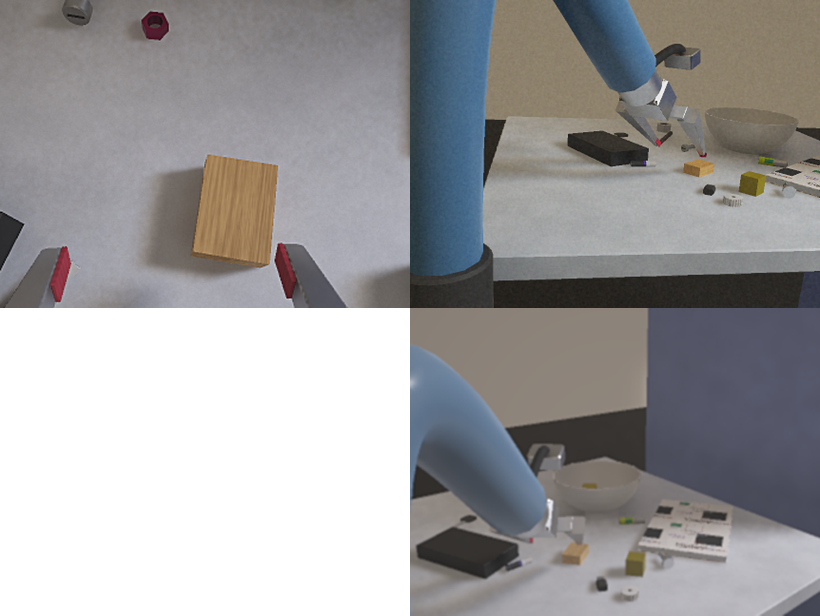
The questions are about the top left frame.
Looking through the camera, the block at x=235, y=212 is about 16.3 cm away.
Counting only the direction the gripper points, the nut is ahead of the jaw tips by 12.7 cm.
In the photo, the bolt at x=80, y=1 is found to the left of the gripper.
Laterally, the block at x=235, y=212 lies away from the gripper tips by 2.8 cm right.
Along the tool axis, the bolt at x=80, y=1 sits beyond the tool tip by 12.2 cm.
